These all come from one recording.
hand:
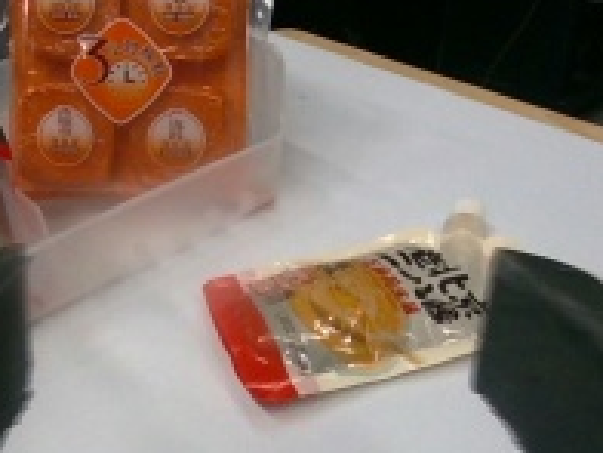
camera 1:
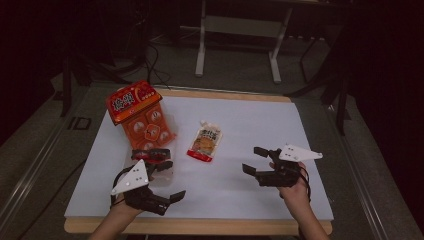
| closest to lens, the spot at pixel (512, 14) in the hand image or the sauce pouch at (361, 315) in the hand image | the sauce pouch at (361, 315) in the hand image |
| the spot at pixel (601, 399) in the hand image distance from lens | 3.0 inches |
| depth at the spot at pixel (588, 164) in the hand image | 18.1 inches |
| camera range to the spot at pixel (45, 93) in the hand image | 15.4 inches |
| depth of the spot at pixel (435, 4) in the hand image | 64.9 inches |
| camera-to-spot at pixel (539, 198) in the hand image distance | 16.9 inches |
